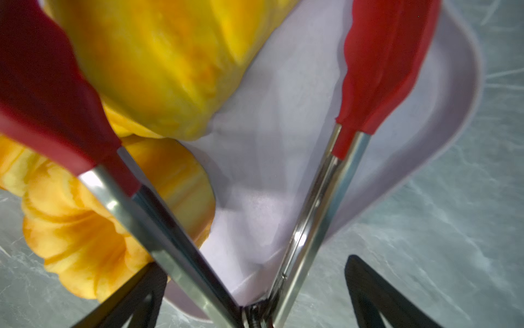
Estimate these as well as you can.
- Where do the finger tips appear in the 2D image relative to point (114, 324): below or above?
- above
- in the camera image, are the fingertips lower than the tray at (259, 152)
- yes
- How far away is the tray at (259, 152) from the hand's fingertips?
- 57 millimetres
